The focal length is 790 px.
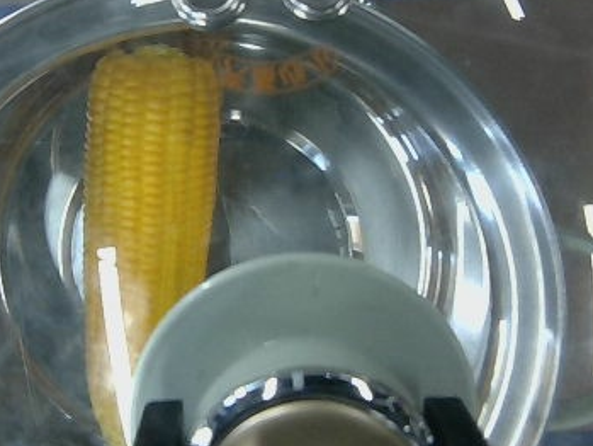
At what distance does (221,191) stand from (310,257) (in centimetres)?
14.3

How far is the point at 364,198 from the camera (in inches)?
11.67

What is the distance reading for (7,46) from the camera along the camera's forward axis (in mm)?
183

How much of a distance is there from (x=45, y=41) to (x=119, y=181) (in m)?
0.077

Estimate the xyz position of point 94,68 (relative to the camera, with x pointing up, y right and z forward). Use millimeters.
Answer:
(47, -62, 237)

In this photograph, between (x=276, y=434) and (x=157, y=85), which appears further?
(x=157, y=85)

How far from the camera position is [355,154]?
0.286 meters

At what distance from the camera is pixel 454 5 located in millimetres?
339

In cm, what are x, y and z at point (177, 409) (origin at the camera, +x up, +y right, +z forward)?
(-3.5, -2.3, 15.3)

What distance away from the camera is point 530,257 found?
267 millimetres

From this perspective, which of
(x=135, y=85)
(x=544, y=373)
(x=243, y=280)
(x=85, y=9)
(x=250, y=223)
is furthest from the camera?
(x=250, y=223)

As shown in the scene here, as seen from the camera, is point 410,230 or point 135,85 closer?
point 135,85

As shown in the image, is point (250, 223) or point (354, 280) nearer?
point (354, 280)

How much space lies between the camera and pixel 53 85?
0.709 feet

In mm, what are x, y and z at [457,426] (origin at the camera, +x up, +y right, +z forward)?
(-36, 29, 147)

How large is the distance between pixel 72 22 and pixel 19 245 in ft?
0.286

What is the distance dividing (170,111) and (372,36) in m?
0.070

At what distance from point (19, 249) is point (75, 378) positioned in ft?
0.161

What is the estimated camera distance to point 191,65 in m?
0.241

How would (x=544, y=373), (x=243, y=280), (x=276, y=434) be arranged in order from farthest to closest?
1. (x=544, y=373)
2. (x=243, y=280)
3. (x=276, y=434)

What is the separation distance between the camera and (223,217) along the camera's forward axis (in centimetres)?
28.7

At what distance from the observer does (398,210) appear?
29.6cm

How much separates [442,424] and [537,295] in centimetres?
13.0
